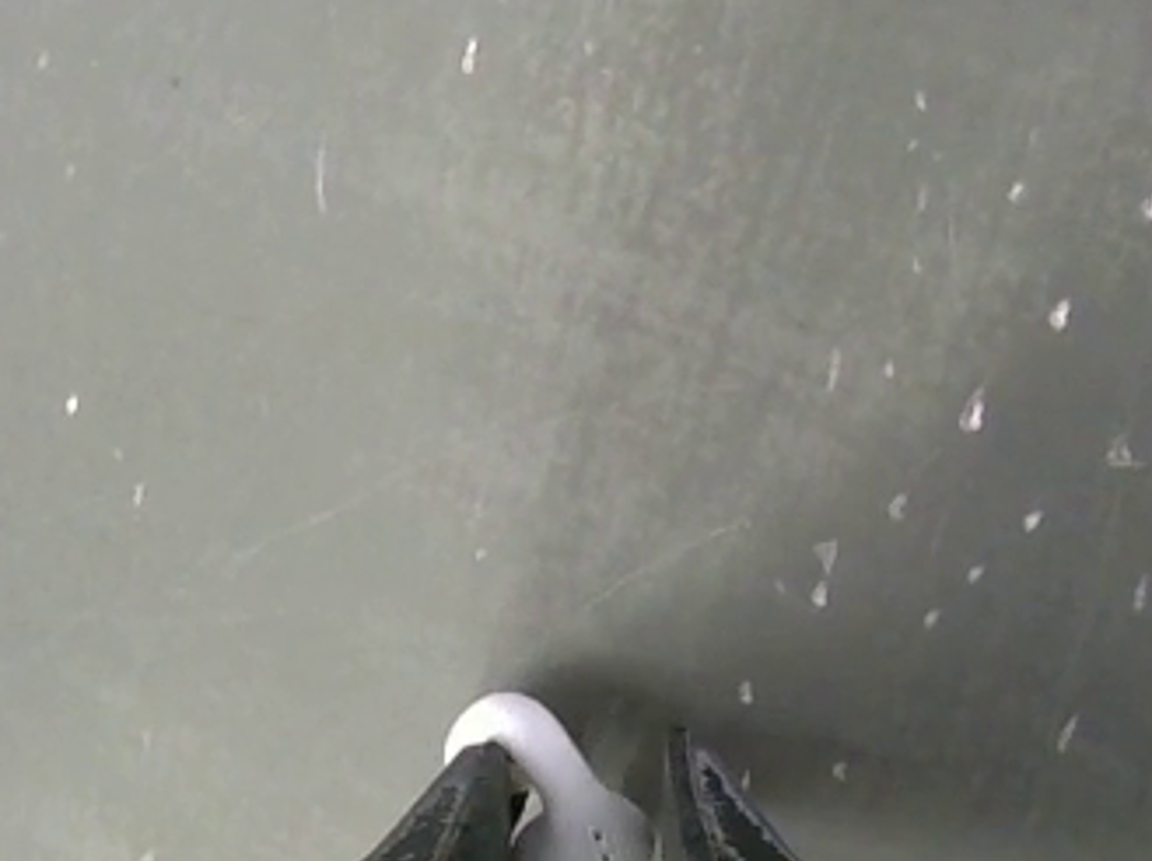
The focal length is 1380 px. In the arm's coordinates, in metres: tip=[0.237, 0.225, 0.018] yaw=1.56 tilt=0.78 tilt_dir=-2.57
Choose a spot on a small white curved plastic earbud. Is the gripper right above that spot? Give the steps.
Small white curved plastic earbud: at (590, 845)
Where the gripper would land: (602, 761)
Offset right in the picture ≈ 0.000 m
Offset up in the picture ≈ -0.008 m
Picture right, in the arm's axes = (cos(yaw), sin(yaw)) = (cos(1.56), sin(1.56)) = (0.011, 1.000)
Picture up, in the arm's axes = (-sin(yaw), cos(yaw)) = (-1.000, 0.011)
Move = offset right × picture right + offset up × picture up = 0.000 × (0.011, 1.000) + (-0.008) × (-1.000, 0.011) = (0.008, 0.000) m
Goal = tip + move = (0.237, 0.225) + (0.008, 0.000) = (0.245, 0.225) m
Distance to move = √(0.008² + 0.000²) = 0.008 m
Lined up (within 0.02 m)? 0.008 < 0.02, so yes
